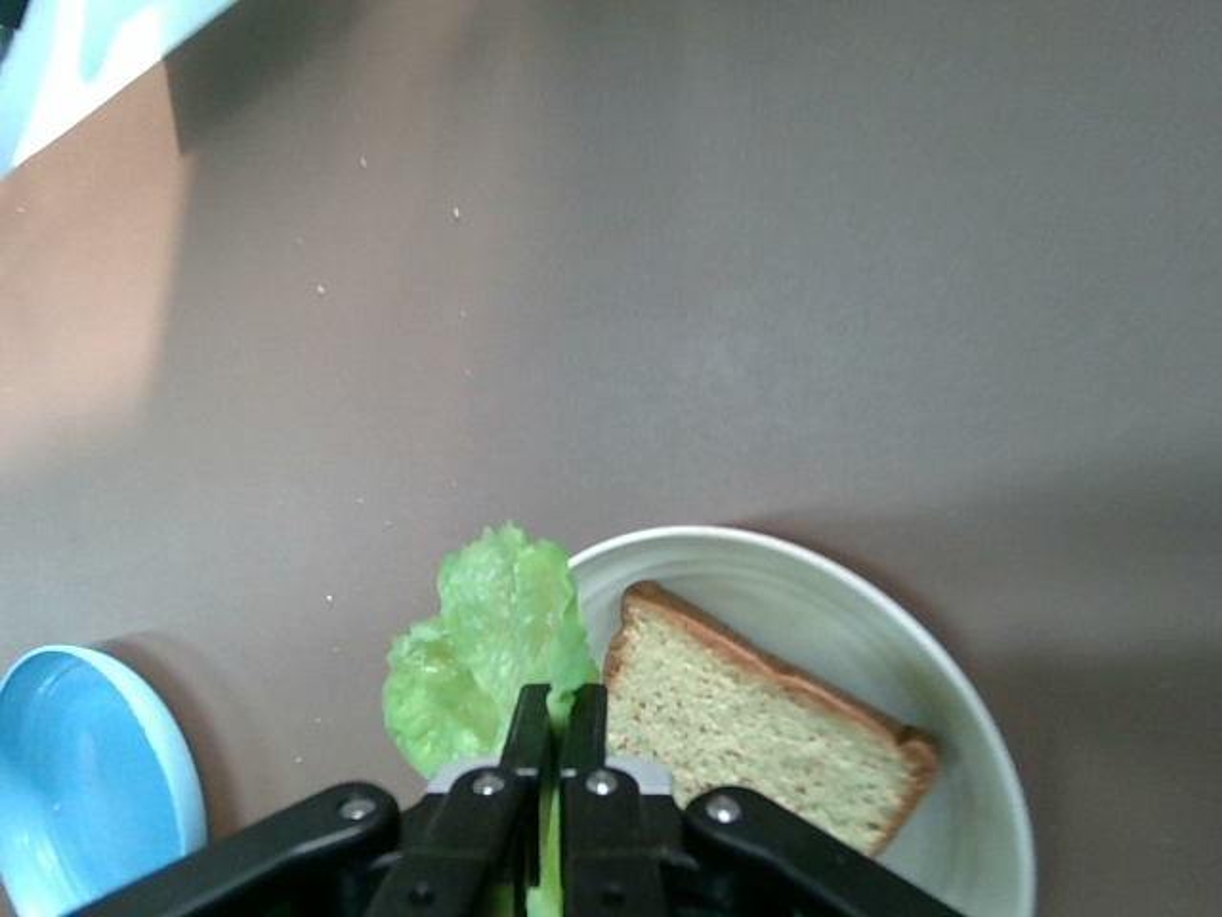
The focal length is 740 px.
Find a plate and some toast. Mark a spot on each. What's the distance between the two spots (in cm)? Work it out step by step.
Plate: at (791, 600), depth ≈ 25.2 cm
Toast: at (701, 702), depth ≈ 25.2 cm
Gap across the image ≈ 4.6 cm
Depth gap = 25.2 − 25.2 = 0.0 cm
Distance = √(gap across the image² + depth gap²) = √(4.6² + 0.0²) = 4.6 cm
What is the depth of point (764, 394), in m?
0.266
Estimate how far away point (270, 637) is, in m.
0.383
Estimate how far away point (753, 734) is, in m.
0.245
